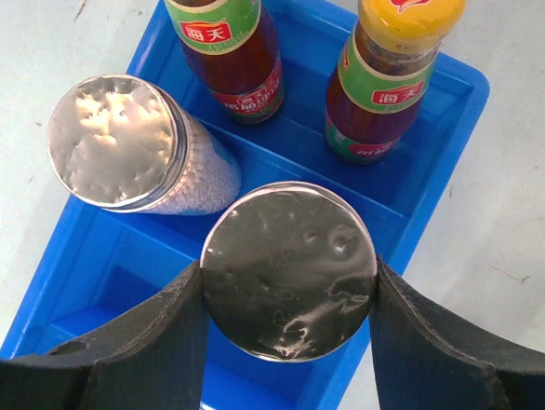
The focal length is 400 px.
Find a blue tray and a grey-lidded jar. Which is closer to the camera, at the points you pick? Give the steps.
Blue tray: pixel (115, 255), depth ~ 31.6 cm
Grey-lidded jar: pixel (139, 160), depth ~ 16.5 cm
Comparison: 16.5 < 31.6
Closer: grey-lidded jar
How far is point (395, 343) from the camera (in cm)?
10.4
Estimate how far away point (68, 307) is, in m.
0.278
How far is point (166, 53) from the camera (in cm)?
24.8
